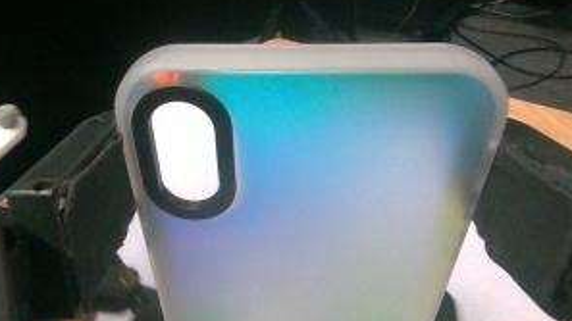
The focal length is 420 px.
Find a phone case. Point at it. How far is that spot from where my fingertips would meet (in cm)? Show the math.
Where the fingertips would meet: at (288, 135), depth ≈ 11.2 cm
Phone case: at (305, 258), depth ≈ 9.4 cm
Forward = object depth - fingertip depth = 9.4 - 11.2 = -1.8 cm
Right of the fingertips ≈ 0.2 cm
Down from the fingertips ≈ 2.7 cm
Straight-line distance = √(forward² + right² + down²) = √((-1.8)² + 0.2² + 2.7²) = 3.3 cm
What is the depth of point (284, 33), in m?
1.65
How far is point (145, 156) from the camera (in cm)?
8.2
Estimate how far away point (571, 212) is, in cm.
6.5
